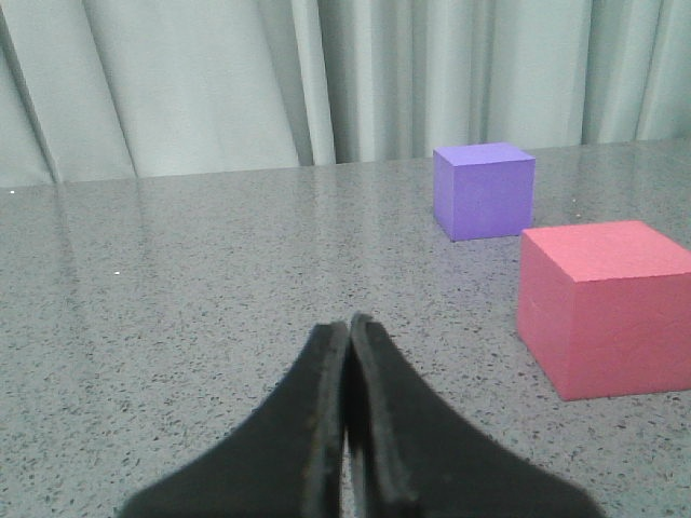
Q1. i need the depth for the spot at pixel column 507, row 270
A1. ~354 mm

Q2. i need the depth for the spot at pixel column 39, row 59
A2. ~579 mm

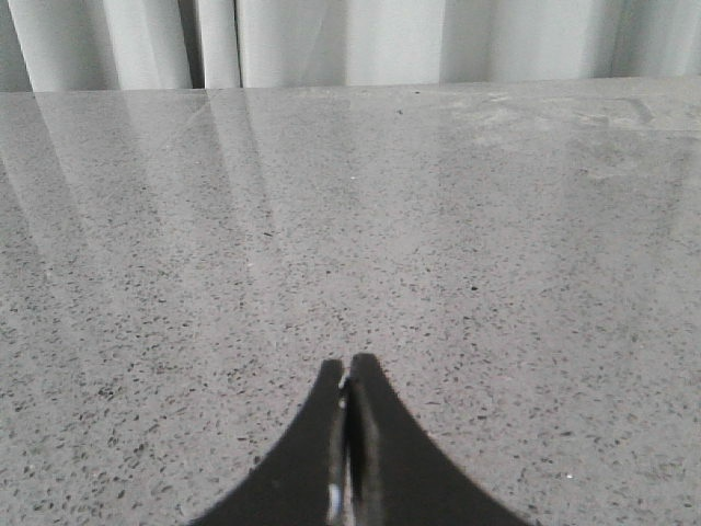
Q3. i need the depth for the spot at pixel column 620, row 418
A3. ~193 mm

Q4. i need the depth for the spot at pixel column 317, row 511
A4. ~63 mm

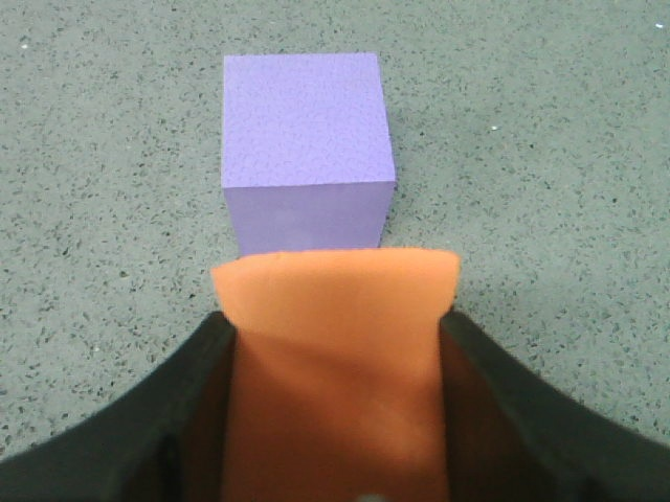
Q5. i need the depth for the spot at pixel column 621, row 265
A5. ~232 mm

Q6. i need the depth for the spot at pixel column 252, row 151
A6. ~181 mm

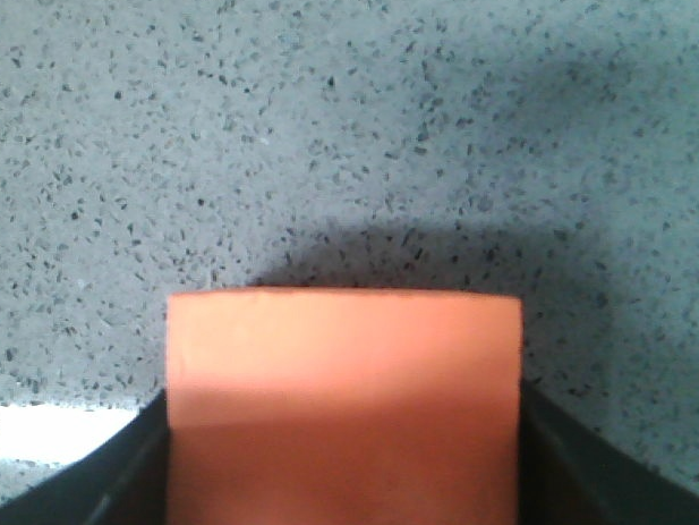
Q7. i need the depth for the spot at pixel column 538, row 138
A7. ~155 mm

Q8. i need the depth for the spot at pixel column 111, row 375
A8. ~153 mm

